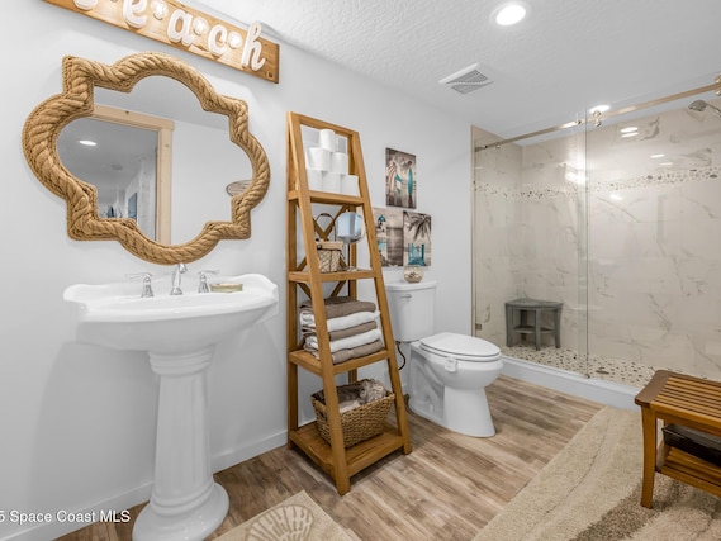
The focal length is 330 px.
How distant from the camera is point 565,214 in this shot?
2995 millimetres

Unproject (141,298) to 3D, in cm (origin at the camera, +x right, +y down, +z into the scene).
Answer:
(-85, 11, 130)

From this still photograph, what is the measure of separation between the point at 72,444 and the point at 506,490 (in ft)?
5.79

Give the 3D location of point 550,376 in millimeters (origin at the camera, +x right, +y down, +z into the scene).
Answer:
(1446, 809, 2513)

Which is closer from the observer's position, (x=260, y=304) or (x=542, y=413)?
(x=260, y=304)

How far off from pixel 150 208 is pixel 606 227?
3.37 m

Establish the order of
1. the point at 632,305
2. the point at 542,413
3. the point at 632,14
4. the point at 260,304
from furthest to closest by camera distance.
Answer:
the point at 632,305 → the point at 542,413 → the point at 632,14 → the point at 260,304

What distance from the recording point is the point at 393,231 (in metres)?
2.30

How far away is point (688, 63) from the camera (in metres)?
1.96

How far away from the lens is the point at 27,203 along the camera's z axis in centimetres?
119

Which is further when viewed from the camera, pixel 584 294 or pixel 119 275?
pixel 584 294

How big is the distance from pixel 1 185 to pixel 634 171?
3.81 metres

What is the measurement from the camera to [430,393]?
2.14m

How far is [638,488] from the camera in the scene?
1419 mm

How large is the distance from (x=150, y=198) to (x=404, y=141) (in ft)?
5.36

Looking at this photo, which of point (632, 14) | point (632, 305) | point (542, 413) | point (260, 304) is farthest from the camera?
point (632, 305)

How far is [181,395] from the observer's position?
1247 millimetres

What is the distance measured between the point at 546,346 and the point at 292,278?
2634 mm

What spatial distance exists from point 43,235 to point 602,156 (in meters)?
3.69

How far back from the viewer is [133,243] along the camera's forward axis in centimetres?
136

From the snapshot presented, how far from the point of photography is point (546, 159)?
10.2ft

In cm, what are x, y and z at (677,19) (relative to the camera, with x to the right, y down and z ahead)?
(153, -121, 159)
